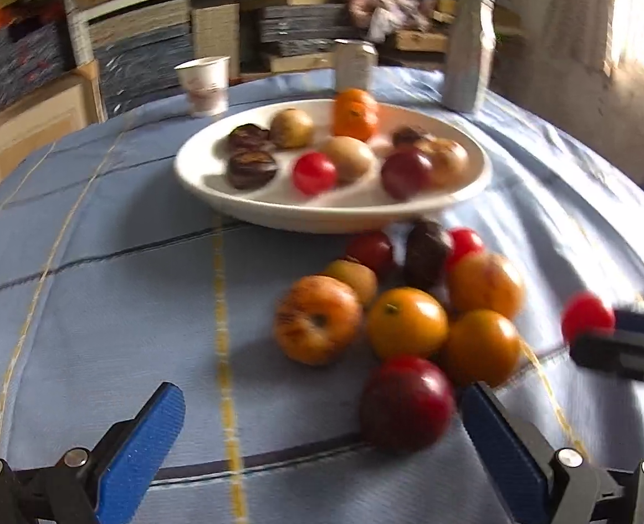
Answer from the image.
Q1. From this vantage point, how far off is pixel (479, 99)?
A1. 44.7 centimeters

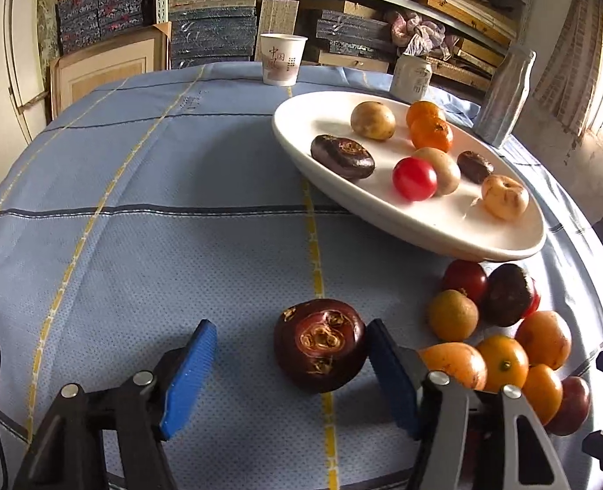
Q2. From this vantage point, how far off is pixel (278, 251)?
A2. 15.6 centimeters

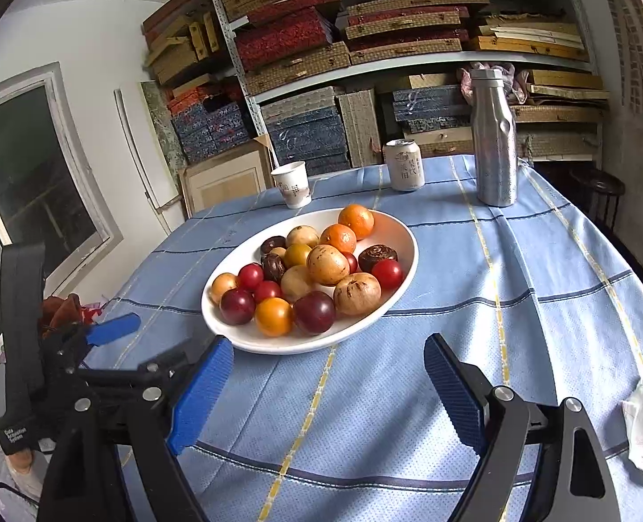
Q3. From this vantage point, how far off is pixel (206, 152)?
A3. 153.8 centimeters

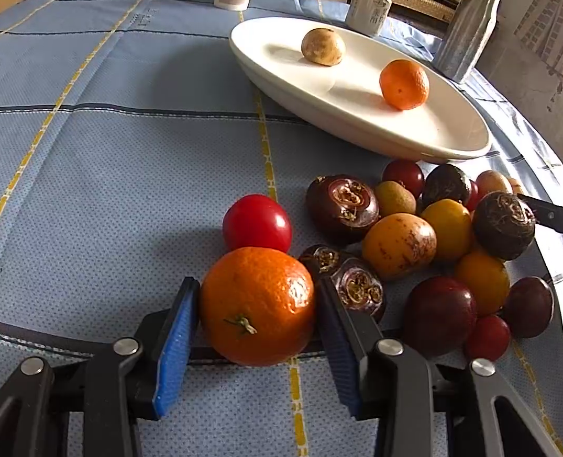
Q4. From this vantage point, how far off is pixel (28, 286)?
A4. 11.4 centimeters

